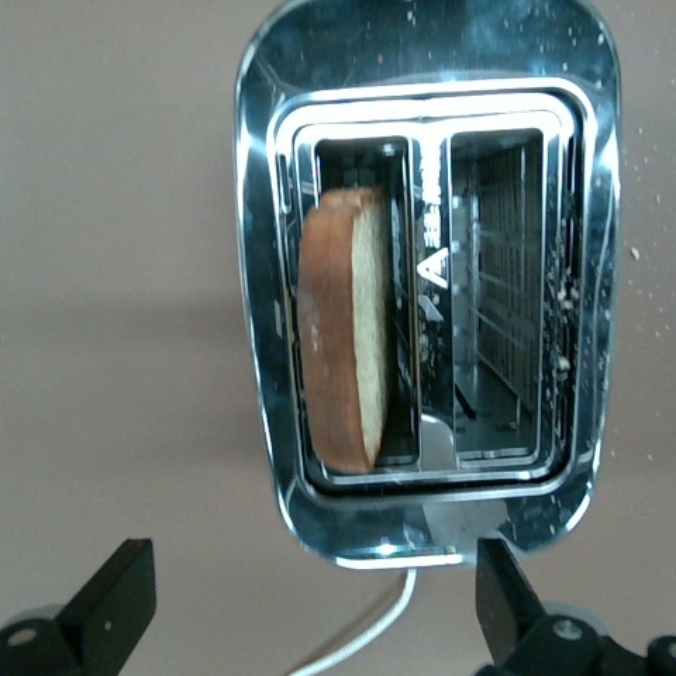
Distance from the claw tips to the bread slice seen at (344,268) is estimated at 3 in.
